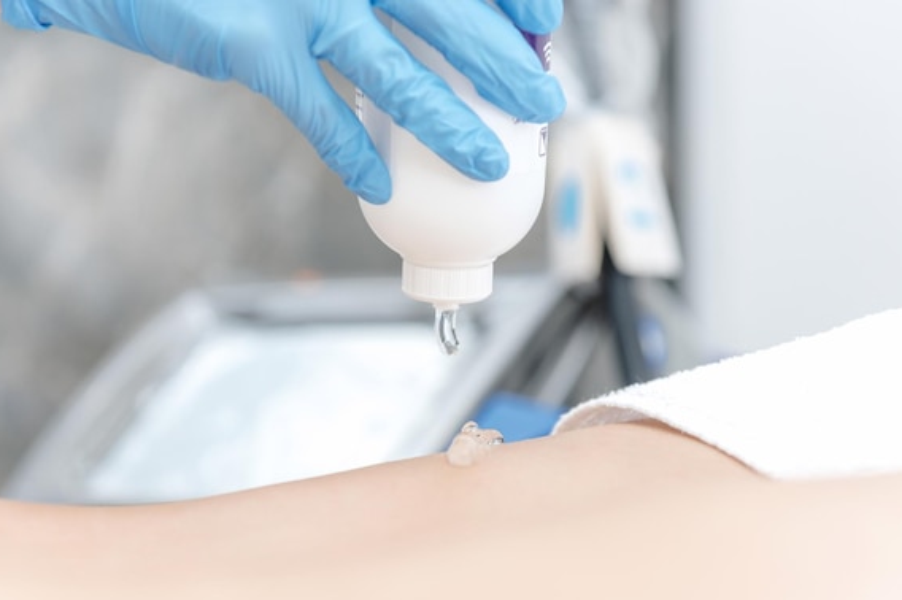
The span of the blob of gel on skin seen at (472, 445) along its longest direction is 20 millimetres.
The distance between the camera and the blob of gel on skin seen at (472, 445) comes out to 602 millimetres.
